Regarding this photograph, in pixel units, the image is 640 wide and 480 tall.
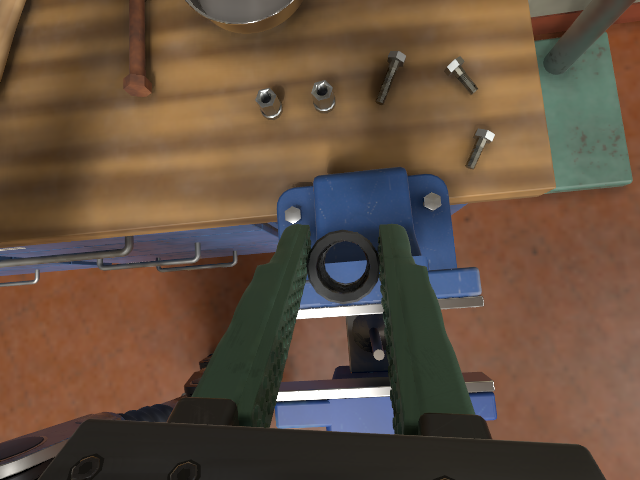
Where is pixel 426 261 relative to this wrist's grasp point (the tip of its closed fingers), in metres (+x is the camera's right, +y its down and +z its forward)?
(0.060, 0.014, 0.082)

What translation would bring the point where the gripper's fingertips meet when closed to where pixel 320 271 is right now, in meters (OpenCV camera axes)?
(-0.011, 0.013, -0.002)

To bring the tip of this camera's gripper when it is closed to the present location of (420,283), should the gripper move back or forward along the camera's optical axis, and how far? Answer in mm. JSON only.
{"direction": "back", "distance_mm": 51}

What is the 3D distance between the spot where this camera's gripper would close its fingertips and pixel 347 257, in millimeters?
113

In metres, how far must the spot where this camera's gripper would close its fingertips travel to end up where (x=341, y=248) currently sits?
0.123

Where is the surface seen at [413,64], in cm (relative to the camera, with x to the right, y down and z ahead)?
(9.8, -18.3, 39.3)

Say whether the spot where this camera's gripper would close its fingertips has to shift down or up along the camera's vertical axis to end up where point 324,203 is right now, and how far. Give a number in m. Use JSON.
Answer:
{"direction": "up", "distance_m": 0.031}

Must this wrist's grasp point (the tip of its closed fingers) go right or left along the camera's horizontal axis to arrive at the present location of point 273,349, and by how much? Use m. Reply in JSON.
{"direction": "left", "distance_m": 0.023}

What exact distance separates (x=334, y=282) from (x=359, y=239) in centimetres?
4.3

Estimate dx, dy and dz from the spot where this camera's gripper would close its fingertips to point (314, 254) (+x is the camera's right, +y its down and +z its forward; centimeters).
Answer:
(-1.3, 0.5, -1.6)

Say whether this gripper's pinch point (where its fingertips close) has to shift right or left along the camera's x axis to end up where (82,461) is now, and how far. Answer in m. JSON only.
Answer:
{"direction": "left", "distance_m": 0.047}

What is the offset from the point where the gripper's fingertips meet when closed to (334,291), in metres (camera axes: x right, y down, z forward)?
(-0.005, 0.021, -0.012)

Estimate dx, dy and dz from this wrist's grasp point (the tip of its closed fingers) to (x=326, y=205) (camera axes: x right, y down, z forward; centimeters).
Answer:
(-0.5, -2.9, 14.6)

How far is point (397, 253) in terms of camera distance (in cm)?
13.5

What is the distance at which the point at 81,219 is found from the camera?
1.365 feet

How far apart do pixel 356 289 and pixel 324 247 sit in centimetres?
2.3

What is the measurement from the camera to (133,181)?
414 mm

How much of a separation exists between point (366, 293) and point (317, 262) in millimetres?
25

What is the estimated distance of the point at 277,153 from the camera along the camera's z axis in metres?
0.399

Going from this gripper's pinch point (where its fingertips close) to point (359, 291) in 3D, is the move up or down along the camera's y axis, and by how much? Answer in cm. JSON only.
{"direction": "down", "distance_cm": 2.0}
